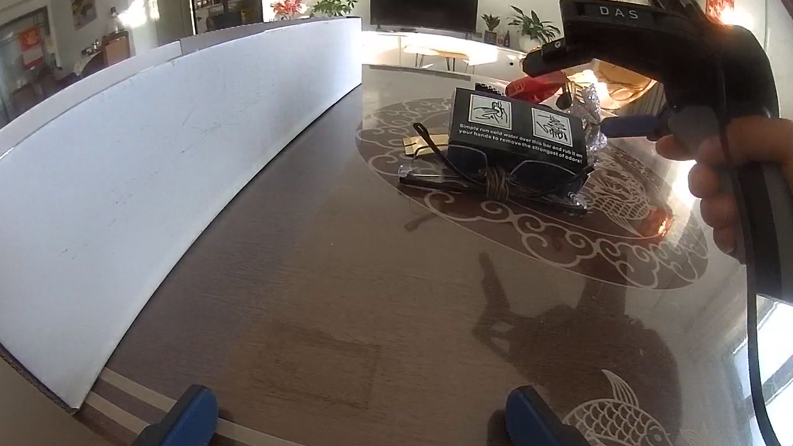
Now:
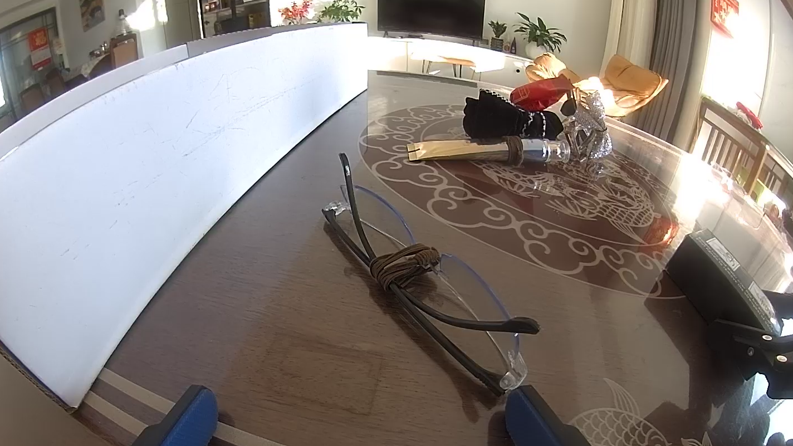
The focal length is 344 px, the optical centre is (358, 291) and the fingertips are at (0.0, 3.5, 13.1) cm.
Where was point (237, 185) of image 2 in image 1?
[234, 182]
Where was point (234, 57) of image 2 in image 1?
[229, 53]
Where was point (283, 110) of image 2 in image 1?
[279, 105]
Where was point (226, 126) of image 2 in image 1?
[222, 122]
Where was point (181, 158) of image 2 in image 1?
[178, 155]
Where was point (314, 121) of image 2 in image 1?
[310, 116]
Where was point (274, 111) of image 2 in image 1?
[270, 106]
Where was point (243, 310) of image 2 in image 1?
[242, 306]
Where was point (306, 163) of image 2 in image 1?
[302, 158]
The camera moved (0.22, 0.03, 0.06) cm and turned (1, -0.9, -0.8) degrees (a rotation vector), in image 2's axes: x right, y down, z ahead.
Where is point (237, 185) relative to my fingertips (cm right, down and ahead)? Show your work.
In image 1: (234, 182)
Lens distortion: small
Without the rotation = (234, 182) rotated by (-1, 0.9, 0.8) degrees = (242, 187)
Disparity in x = 242 - 237 = 5 px, too small to triangulate
Estimated depth ≈ 20.5 cm
Right of the camera ≈ -7.8 cm
Down from the camera ≈ -6.8 cm
From the fingertips = (right, down, depth) - fingertips = (-7.8, -6.8, 20.5) - (0.0, 3.5, 13.1) = (-7.8, -10.3, 7.4) cm
Between the fingers? no
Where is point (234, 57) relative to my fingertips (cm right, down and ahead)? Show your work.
In image 1: (229, 53)
Lens distortion: too large to triangulate
Estimated depth ≈ 15.6 cm
Right of the camera ≈ -7.2 cm
Down from the camera ≈ -13.6 cm
From the fingertips = (right, down, depth) - fingertips = (-7.2, -13.6, 15.6) - (0.0, 3.5, 13.1) = (-7.2, -17.1, 2.5) cm
Between the fingers? no
